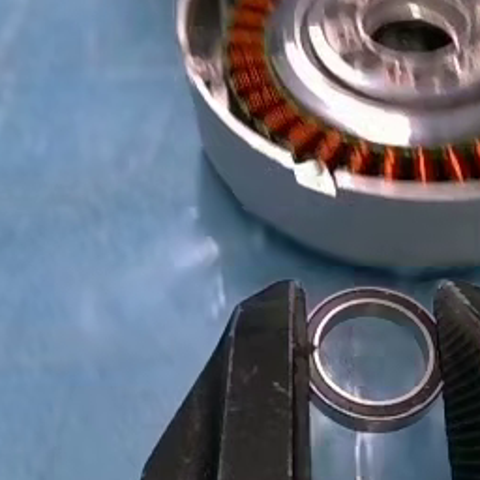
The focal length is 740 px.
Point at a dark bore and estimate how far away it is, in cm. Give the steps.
Position in the image: (409, 32)
Edges: (374, 35), (447, 35)
Apparent size = 447 − 374 = 73 px
True size ≈ 1.5 cm
Depth = focal length × true size ÷ apparent size = 740 × 1.5 ÷ 73 = 15.2 cm
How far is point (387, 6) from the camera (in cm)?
15.1
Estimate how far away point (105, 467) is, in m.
0.13
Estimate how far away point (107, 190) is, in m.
0.16
